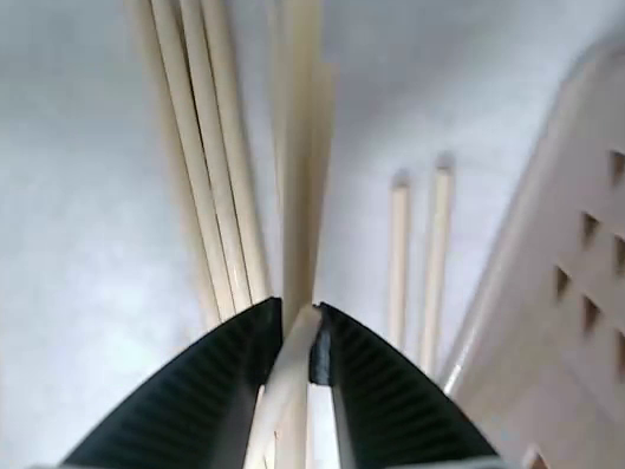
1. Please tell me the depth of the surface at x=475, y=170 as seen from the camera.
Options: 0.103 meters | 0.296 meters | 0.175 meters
0.175 meters
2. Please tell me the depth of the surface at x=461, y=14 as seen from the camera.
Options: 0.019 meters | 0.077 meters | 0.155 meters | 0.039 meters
0.155 meters
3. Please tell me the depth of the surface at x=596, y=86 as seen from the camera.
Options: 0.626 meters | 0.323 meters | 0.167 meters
0.167 meters
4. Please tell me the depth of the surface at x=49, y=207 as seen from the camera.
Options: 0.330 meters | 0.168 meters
0.168 meters
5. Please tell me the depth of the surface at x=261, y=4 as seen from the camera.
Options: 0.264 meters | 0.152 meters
0.152 meters
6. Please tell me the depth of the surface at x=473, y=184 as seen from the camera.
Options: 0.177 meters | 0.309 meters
0.177 meters
